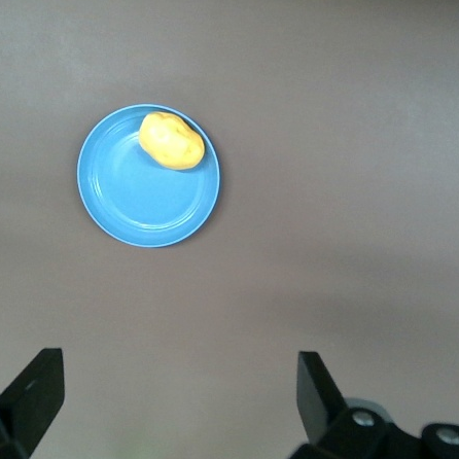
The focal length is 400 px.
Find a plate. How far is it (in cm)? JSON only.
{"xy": [149, 205], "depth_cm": 57.5}
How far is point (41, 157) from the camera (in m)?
0.577
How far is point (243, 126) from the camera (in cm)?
55.9
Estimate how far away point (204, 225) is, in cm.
58.4
